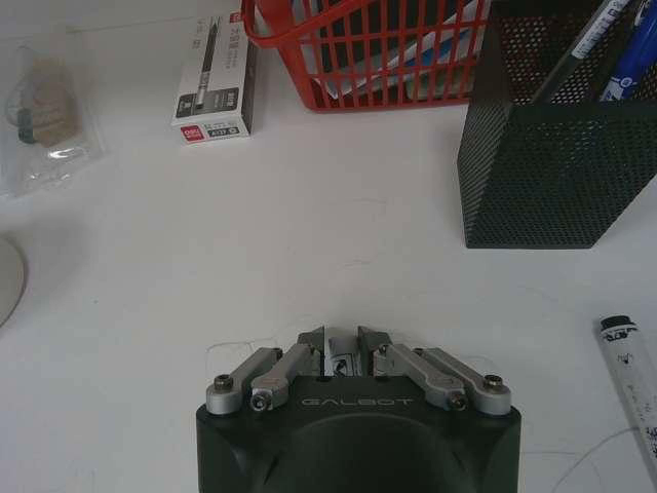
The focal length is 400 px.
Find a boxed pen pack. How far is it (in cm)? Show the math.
Pixel: (216, 82)
Endpoints: (183, 70), (253, 73)
Size in pixels = sqrt((253 - 183)**2 + (73 - 70)**2) = 70 px
Physical size ~ 5.9 cm
Depth = focal length * physical size / size in pixels = 400 * 5.9 / 70 = 33.7 cm
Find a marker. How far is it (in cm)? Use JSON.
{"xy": [636, 375], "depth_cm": 18.6}
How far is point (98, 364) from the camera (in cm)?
24.1
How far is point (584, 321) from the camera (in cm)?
21.4
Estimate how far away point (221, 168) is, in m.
0.305
